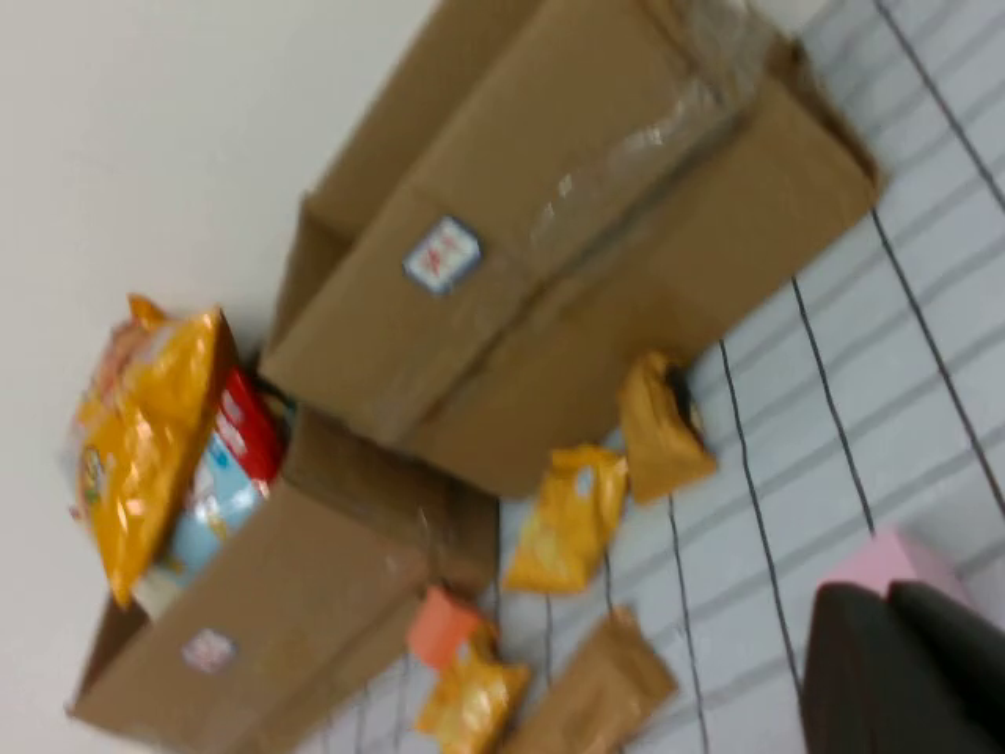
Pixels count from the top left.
Not the length, the width: how wide is the packet at 570,527?
a. 1.3 cm
b. 2.4 cm
c. 4.6 cm
d. 0.7 cm
c

What is the distance between the camera and the pink block at 891,558?
a. 20.0 cm
b. 32.8 cm
c. 53.8 cm
d. 12.2 cm
b

real length of the packet at 570,527?
a. 2.2 cm
b. 8.4 cm
c. 4.2 cm
d. 16.5 cm
b

How far from the camera would you say the packet at 570,527 is?
a. 30.3 cm
b. 86.3 cm
c. 51.1 cm
c

